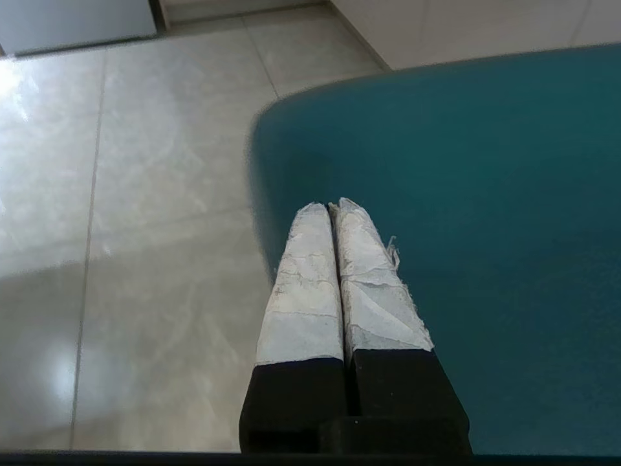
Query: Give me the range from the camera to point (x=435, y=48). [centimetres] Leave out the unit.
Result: 108.3
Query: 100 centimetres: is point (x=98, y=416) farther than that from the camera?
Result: no
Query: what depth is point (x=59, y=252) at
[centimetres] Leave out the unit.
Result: 98.8
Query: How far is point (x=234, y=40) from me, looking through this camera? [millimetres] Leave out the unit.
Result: 1739
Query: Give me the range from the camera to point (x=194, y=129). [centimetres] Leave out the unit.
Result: 132.7
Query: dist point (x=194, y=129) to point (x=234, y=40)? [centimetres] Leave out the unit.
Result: 62.6
